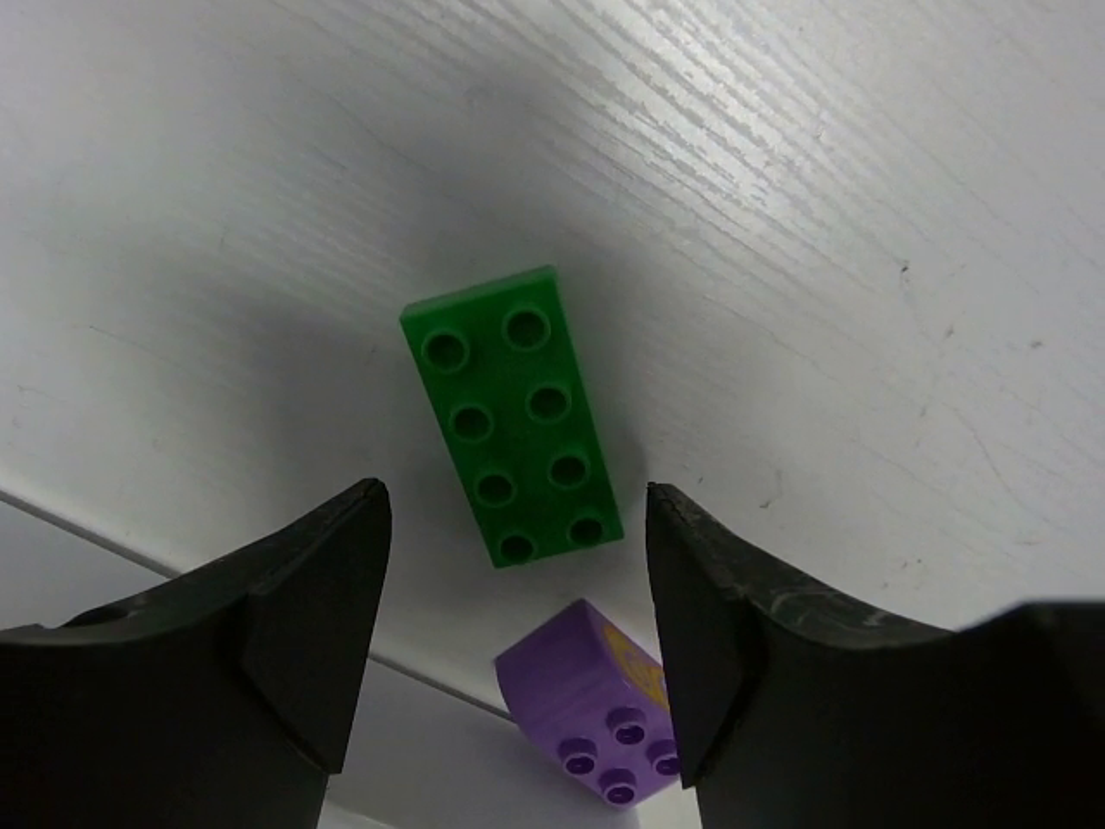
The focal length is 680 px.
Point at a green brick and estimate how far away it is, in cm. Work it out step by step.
Pixel: (492, 353)
Edges: (445, 439), (586, 402)
Size in the image = √((586 − 445)² + (439 − 402)²) = 146 px
Real size ≈ 3.1 cm
Distance from the camera = focal length × real size ÷ size in the image = 680 × 3.1 ÷ 146 = 14.4 cm
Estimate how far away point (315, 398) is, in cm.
14.9
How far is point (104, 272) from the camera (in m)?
0.14
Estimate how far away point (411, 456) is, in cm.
15.5
